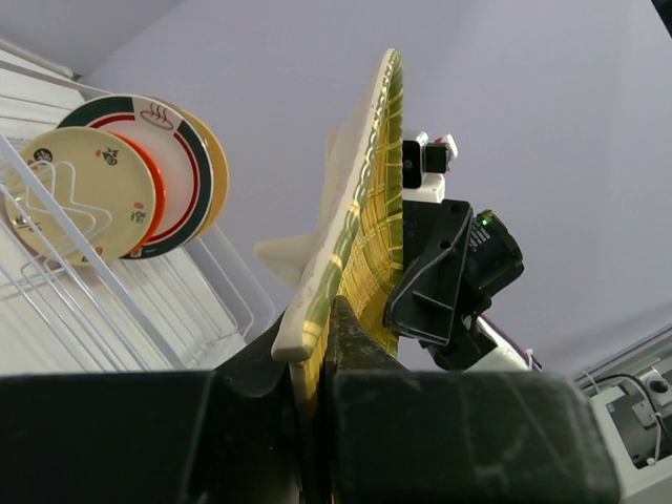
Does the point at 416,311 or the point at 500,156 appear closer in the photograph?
the point at 416,311

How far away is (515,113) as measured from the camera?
74.0 cm

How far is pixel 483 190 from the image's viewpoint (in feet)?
2.498

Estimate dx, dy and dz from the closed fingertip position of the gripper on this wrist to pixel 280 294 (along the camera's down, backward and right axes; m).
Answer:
(0.057, -0.673, -0.110)

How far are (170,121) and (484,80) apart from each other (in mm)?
551

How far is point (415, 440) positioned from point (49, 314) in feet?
1.612

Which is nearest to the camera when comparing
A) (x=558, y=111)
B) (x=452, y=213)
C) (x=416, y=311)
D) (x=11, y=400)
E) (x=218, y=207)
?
(x=11, y=400)

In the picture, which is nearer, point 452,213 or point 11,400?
point 11,400

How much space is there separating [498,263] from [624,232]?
0.548 meters

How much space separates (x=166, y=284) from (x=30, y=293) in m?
0.241

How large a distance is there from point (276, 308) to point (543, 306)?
0.517 m

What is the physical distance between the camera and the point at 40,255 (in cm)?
43.5

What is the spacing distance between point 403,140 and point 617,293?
26.25 inches

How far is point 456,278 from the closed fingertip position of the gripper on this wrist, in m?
0.157

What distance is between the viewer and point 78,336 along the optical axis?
0.432m

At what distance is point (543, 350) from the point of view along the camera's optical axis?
31.07 inches

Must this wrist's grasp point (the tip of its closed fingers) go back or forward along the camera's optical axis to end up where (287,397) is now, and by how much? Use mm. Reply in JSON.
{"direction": "back", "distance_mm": 72}

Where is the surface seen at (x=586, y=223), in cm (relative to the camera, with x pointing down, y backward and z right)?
(-6.5, -75.2, 45.7)

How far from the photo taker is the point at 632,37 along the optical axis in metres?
0.712

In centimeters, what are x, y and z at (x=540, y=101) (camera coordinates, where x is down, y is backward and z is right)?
(-28.3, -73.4, 36.3)

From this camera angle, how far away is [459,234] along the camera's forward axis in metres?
0.281

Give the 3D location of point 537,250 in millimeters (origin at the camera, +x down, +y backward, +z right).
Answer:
(-14, -765, 371)

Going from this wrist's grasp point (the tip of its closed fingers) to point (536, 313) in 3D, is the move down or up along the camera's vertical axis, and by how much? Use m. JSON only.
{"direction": "down", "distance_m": 0.090}

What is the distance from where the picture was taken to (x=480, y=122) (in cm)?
74.8

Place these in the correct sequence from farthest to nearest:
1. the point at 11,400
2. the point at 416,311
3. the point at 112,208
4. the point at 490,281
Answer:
the point at 112,208 → the point at 490,281 → the point at 416,311 → the point at 11,400

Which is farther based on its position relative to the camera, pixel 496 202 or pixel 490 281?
pixel 496 202

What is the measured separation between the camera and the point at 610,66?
0.719 metres
